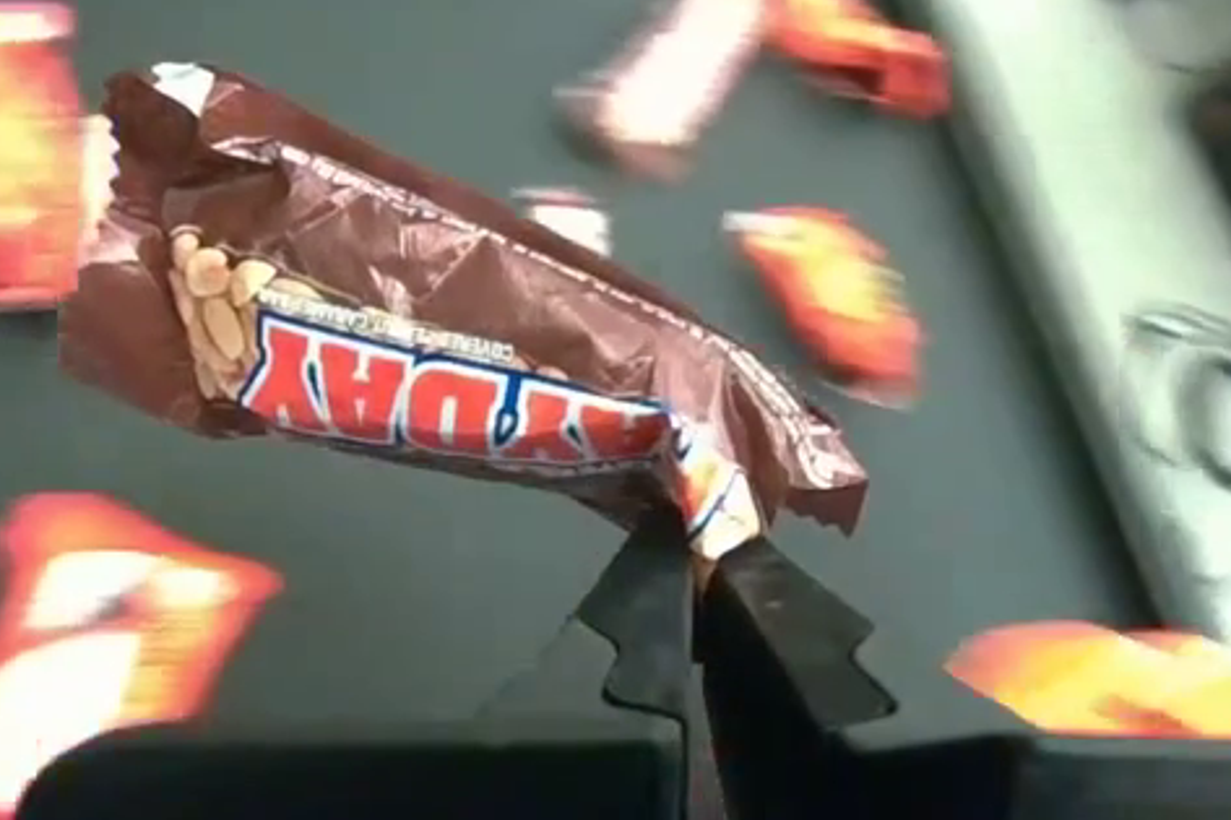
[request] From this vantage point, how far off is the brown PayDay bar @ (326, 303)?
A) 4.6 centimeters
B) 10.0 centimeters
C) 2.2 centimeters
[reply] B)
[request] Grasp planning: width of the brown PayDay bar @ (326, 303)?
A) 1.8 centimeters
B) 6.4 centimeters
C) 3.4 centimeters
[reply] C)
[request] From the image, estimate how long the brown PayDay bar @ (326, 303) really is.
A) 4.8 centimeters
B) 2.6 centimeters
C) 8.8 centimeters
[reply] C)
